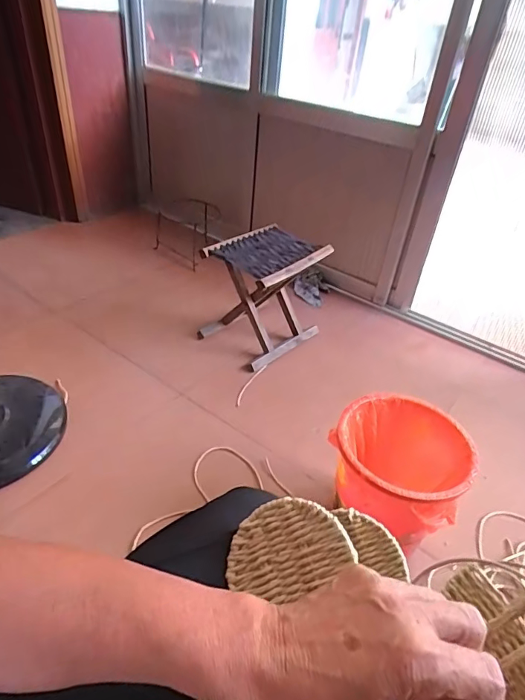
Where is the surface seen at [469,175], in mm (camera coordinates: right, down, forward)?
(673, -569, 1491)

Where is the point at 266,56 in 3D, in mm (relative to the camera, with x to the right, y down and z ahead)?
(16, -1166, 1819)

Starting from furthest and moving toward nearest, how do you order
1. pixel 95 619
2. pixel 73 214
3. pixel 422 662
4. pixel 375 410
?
pixel 73 214
pixel 375 410
pixel 95 619
pixel 422 662

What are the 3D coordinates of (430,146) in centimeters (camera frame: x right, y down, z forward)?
(51.4, -62.1, 140.0)

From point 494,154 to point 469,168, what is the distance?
11.9 centimetres

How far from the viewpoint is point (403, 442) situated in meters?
0.914

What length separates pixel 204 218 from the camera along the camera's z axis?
1954 millimetres

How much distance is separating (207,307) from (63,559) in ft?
4.205

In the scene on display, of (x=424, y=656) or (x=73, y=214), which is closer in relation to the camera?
(x=424, y=656)

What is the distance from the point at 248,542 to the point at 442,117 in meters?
1.405

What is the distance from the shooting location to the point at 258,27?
5.797 feet

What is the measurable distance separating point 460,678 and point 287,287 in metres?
1.524

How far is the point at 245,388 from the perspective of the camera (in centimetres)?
130.0

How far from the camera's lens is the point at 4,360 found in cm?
140.4

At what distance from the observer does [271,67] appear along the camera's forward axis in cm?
189.6

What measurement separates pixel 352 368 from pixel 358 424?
605mm

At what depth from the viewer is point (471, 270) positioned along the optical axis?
5.906ft

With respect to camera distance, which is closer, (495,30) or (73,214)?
(495,30)

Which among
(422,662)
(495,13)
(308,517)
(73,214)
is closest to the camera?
(422,662)

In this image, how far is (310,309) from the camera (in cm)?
169.8

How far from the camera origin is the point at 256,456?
111.7cm

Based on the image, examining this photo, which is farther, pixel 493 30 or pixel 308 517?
pixel 493 30

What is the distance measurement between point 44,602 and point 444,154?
152.7 centimetres
